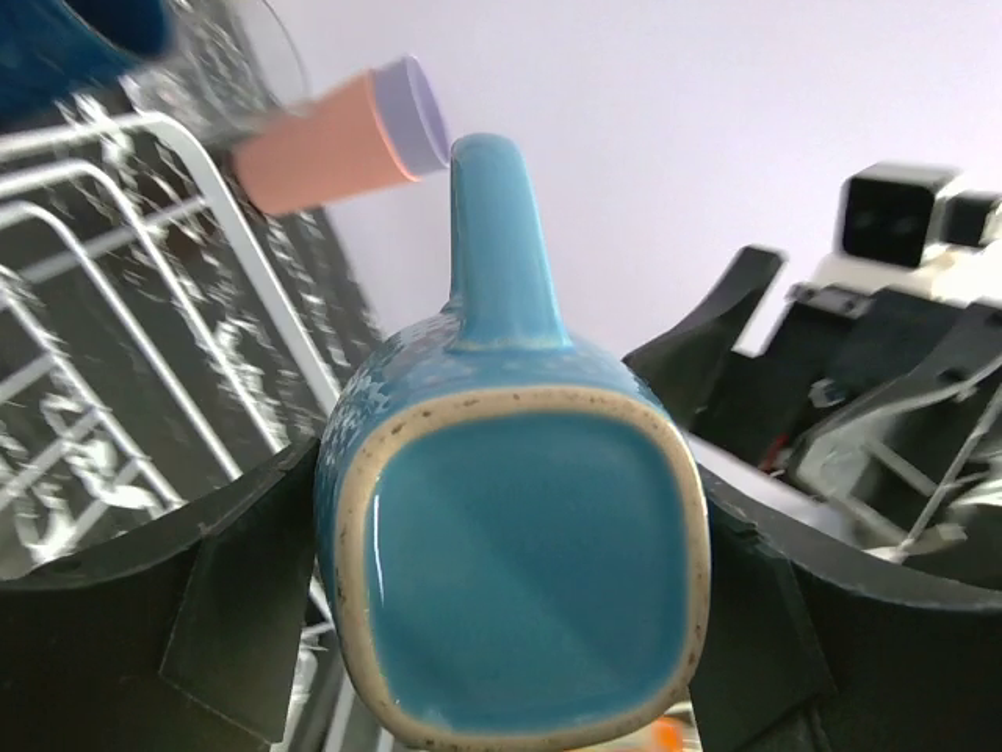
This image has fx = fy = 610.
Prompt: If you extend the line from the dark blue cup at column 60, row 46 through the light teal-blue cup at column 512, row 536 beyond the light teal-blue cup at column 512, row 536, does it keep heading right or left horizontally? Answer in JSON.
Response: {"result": "right"}

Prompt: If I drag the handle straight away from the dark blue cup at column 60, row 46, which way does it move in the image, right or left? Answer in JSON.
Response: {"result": "right"}

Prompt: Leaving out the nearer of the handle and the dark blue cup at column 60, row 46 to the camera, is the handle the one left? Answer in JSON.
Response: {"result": "no"}

